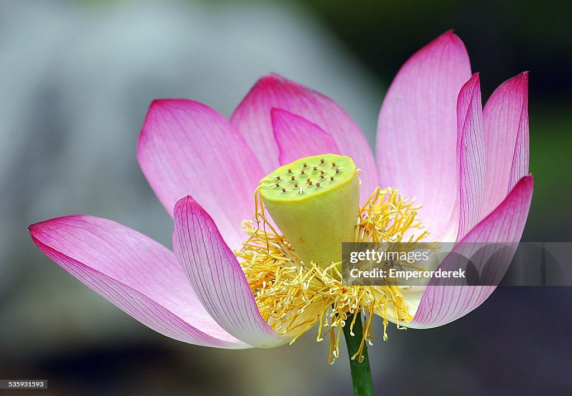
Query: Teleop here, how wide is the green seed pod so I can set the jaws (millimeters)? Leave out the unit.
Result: 32
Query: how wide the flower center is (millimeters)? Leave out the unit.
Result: 69
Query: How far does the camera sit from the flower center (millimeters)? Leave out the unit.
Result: 319
